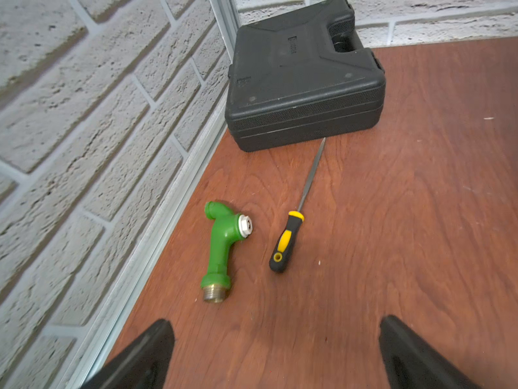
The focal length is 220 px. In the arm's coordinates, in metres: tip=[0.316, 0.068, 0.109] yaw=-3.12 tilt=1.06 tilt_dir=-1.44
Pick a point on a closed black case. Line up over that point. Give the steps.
Closed black case: pixel (304, 76)
Spot straight below the gripper: (302, 337)
Offset right in the picture ≈ 0.024 m
Offset up in the picture ≈ 0.248 m
Picture right, in the arm's axes = (cos(yaw), sin(yaw)) = (cos(-3.12), sin(-3.12)) = (-1.000, -0.022)
Picture up, in the arm's axes = (-sin(yaw), cos(yaw)) = (0.022, -1.000)
Move = offset right × picture right + offset up × picture up = 0.024 × (-1.000, -0.022) + 0.248 × (0.022, -1.000) = (-0.019, -0.249) m
Goal = tip + move = (0.316, 0.068) + (-0.019, -0.249) = (0.297, -0.181) m
Distance to move = √((-0.019)² + (-0.249)²) = 0.250 m
Lined up already (within 0.02 m)? 0.250 ≥ 0.02, so no
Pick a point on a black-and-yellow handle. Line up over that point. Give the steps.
Black-and-yellow handle: pixel (287, 241)
Spot straight below the gripper: (302, 337)
Offset right in the picture ≈ -0.009 m
Offset up in the picture ≈ 0.077 m
Picture right, in the arm's axes = (cos(yaw), sin(yaw)) = (cos(-3.12), sin(-3.12)) = (-1.000, -0.022)
Picture up, in the arm's axes = (-sin(yaw), cos(yaw)) = (0.022, -1.000)
Move = offset right × picture right + offset up × picture up = -0.009 × (-1.000, -0.022) + 0.077 × (0.022, -1.000) = (0.011, -0.077) m
Goal = tip + move = (0.316, 0.068) + (0.011, -0.077) = (0.327, -0.009) m
Distance to move = √(0.011² + (-0.077)²) = 0.078 m
Lined up already (within 0.02 m)? 0.078 ≥ 0.02, so no
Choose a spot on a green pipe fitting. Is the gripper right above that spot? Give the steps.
Green pipe fitting: pixel (222, 242)
Spot straight below the gripper: (302, 337)
Offset right in the picture ≈ -0.076 m
Offset up in the picture ≈ 0.080 m
Picture right, in the arm's axes = (cos(yaw), sin(yaw)) = (cos(-3.12), sin(-3.12)) = (-1.000, -0.022)
Picture up, in the arm's axes = (-sin(yaw), cos(yaw)) = (0.022, -1.000)
Move = offset right × picture right + offset up × picture up = -0.076 × (-1.000, -0.022) + 0.080 × (0.022, -1.000) = (0.078, -0.078) m
Goal = tip + move = (0.316, 0.068) + (0.078, -0.078) = (0.394, -0.010) m
Distance to move = √(0.078² + (-0.078)²) = 0.110 m
Lined up (within 0.02 m)? 0.110 ≥ 0.02, so no
